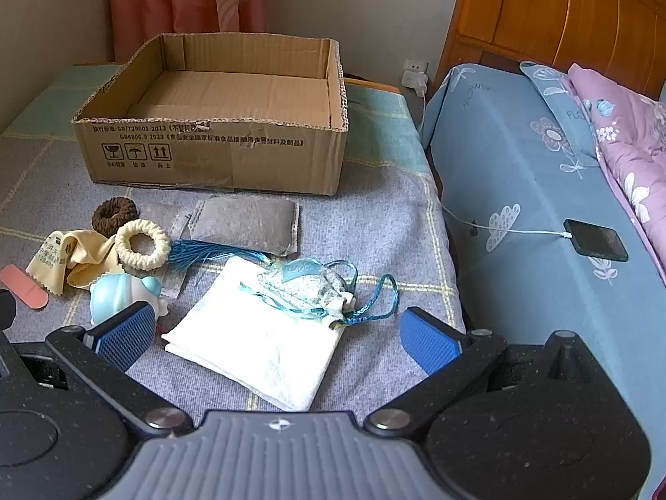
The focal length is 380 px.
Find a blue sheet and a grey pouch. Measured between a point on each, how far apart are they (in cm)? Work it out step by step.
Blue sheet: at (495, 139), depth ~ 75.6 cm
Grey pouch: at (250, 222), depth ~ 32.0 cm
Difference in the image plane ~ 54.5 cm
Depth difference = 75.6 - 32.0 = 43.6 cm
Straight-line distance = sqrt(difference in the image plane**2 + depth difference**2) = sqrt(54.5**2 + 43.6**2) = 69.8 cm
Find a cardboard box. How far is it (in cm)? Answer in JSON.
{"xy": [182, 88], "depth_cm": 48.2}
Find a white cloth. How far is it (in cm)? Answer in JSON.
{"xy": [276, 354], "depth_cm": 24.3}
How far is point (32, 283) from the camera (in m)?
0.28
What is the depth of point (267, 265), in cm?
31.4
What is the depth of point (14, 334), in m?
0.24
